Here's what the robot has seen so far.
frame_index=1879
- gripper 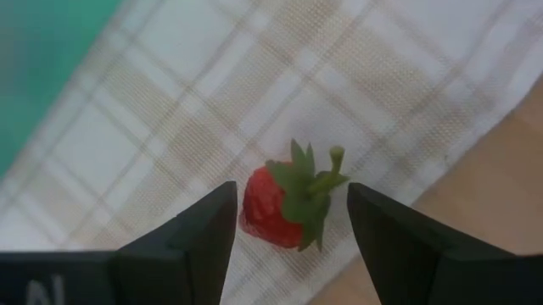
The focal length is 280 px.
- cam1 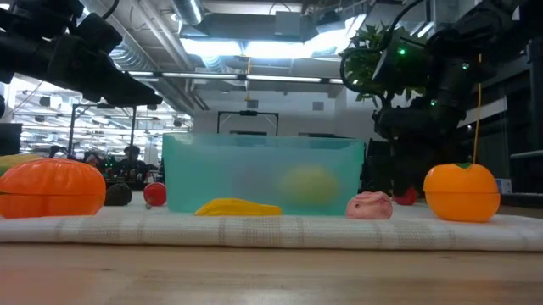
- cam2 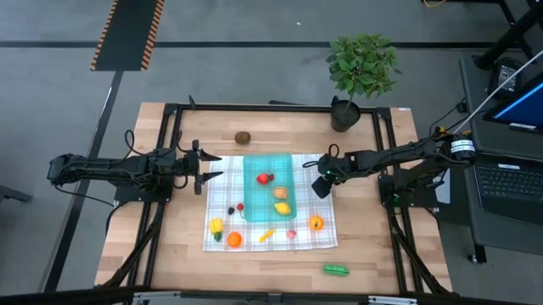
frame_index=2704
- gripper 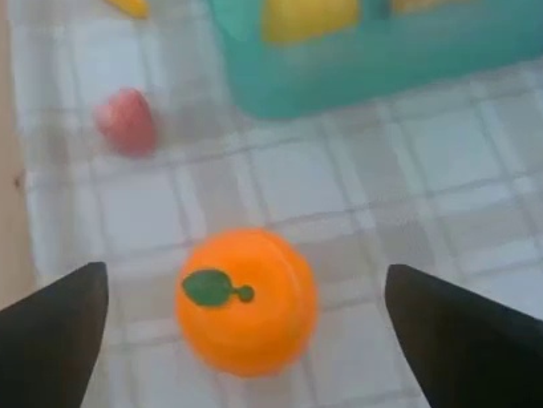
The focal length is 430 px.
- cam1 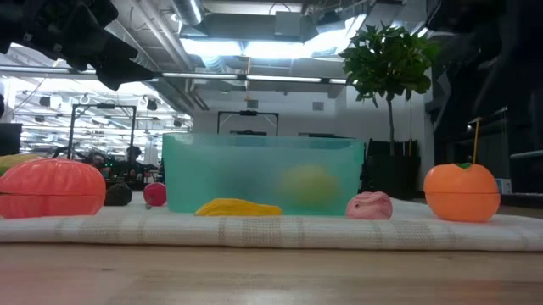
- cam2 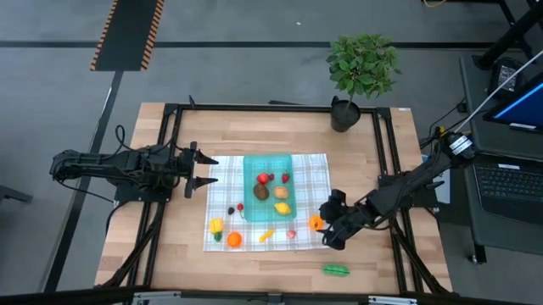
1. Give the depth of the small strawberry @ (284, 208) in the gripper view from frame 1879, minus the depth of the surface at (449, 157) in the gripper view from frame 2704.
-108 mm.
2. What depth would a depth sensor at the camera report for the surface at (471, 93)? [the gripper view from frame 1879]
105 mm.
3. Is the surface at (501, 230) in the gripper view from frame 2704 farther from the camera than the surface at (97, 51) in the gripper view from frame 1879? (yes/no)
Yes.
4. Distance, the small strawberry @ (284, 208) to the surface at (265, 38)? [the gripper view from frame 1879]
74 mm.
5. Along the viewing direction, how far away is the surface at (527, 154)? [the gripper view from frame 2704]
214 mm.
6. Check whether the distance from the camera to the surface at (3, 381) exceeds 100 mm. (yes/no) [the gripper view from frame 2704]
No.
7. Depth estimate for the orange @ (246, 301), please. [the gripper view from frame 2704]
138 mm.
